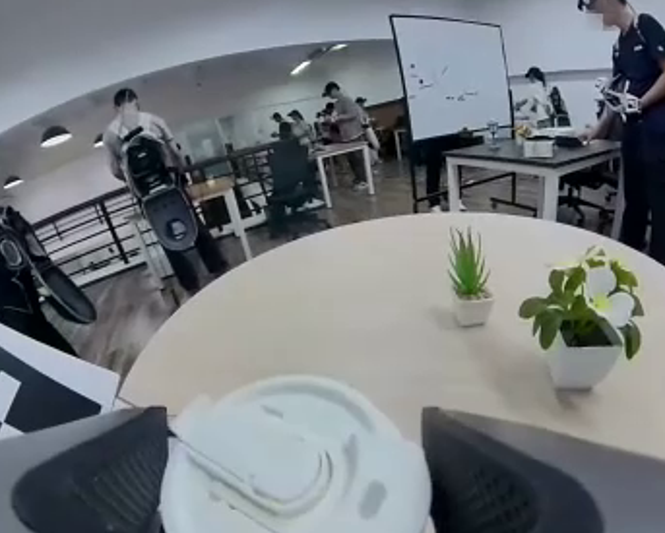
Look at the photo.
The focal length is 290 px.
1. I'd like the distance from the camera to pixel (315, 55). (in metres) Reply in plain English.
The camera is separated from pixel (315, 55) by 3.564 metres.
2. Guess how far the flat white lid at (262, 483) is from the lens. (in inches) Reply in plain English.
Relative to the camera, the flat white lid at (262, 483) sits at a depth of 2.4 inches.
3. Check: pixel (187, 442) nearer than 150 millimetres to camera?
yes
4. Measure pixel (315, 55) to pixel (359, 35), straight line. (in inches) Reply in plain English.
Straight-line distance, pixel (315, 55) to pixel (359, 35): 30.7 inches.
